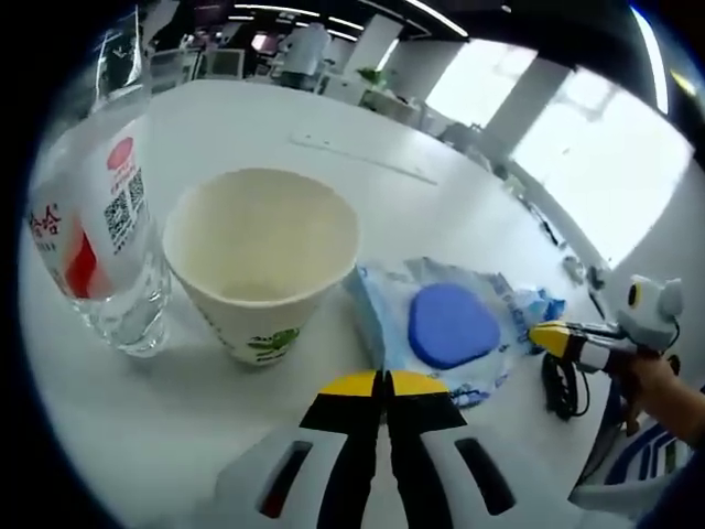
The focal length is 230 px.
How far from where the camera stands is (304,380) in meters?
0.117

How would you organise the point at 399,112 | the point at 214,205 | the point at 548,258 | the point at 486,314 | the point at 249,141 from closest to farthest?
1. the point at 214,205
2. the point at 486,314
3. the point at 249,141
4. the point at 548,258
5. the point at 399,112

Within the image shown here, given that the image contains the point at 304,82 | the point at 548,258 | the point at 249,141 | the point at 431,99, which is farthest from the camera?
the point at 431,99

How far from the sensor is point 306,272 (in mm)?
111

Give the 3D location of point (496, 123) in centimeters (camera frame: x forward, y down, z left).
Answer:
(230.8, -193.0, -159.3)

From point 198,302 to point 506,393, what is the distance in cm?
23.3

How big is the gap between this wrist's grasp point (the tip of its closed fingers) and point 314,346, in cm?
3.5

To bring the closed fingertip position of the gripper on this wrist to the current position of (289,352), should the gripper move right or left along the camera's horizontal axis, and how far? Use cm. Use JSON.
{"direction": "left", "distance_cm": 4.7}

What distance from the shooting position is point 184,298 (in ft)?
0.356

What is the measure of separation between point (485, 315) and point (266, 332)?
0.643ft

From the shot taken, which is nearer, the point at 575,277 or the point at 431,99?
the point at 575,277

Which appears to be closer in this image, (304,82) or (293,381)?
(293,381)

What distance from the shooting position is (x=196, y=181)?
6.67 inches

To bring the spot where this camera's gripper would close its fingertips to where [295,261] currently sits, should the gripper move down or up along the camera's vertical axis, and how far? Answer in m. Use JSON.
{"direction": "up", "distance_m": 0.055}

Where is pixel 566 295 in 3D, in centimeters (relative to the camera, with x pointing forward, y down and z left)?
(45.7, 6.4, -50.2)

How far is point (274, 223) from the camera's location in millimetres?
101

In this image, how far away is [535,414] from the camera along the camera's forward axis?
0.165 metres

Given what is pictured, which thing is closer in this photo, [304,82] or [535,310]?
[535,310]

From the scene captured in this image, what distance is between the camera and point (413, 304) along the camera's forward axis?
0.174 meters

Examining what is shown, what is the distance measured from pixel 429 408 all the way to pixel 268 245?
103mm

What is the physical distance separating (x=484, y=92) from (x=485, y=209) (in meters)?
3.422

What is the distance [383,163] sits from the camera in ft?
1.262

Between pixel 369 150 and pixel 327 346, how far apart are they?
0.388 m

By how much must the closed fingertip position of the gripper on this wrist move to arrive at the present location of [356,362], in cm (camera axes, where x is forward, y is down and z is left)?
(1.4, 0.6, 0.9)

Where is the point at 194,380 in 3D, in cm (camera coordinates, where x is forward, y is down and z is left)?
(8.5, 5.7, 9.5)

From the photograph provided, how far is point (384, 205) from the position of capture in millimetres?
281

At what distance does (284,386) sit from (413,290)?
0.120 meters
